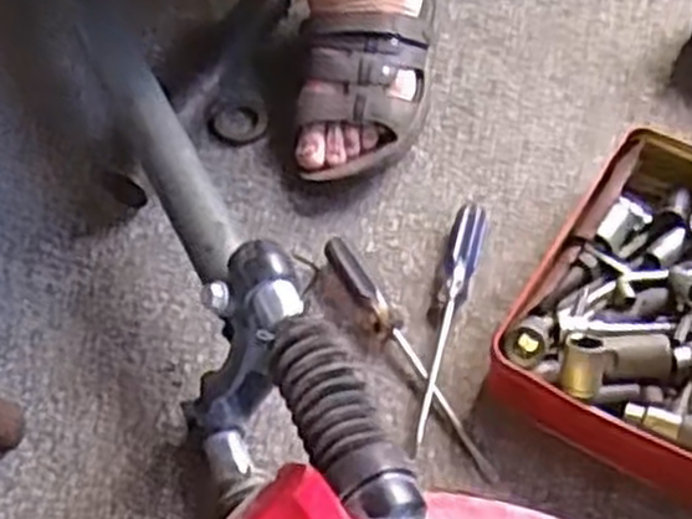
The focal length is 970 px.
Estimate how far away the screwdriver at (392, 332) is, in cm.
74.7
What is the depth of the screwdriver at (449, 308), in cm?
75.3
